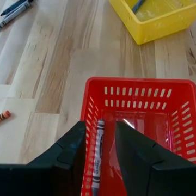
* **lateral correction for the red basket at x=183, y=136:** Right.
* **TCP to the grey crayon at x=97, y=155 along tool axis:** 8 centimeters.
